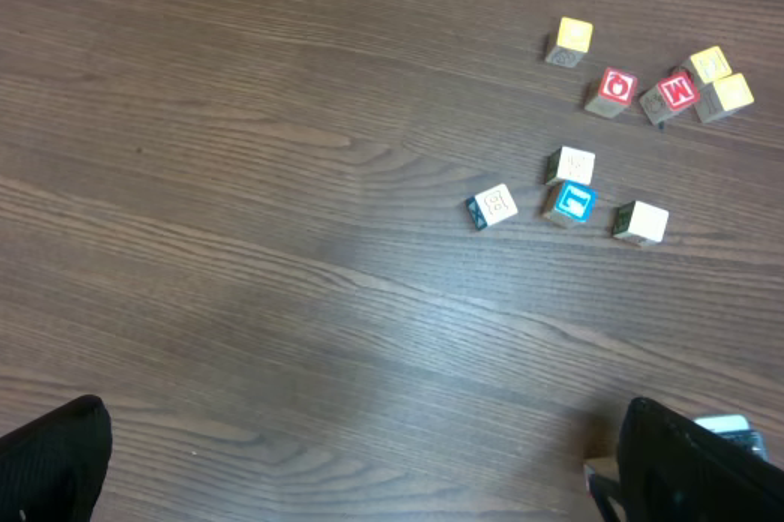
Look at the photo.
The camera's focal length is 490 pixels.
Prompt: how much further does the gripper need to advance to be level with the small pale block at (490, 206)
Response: approx. 33.2 cm

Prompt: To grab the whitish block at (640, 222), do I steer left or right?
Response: right

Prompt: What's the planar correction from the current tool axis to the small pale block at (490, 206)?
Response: right: 11.7 cm; down: 7.9 cm

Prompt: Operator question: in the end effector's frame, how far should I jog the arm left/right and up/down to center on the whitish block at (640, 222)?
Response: right: 25.0 cm; down: 9.2 cm

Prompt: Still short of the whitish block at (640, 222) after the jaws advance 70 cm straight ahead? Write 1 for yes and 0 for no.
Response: 0

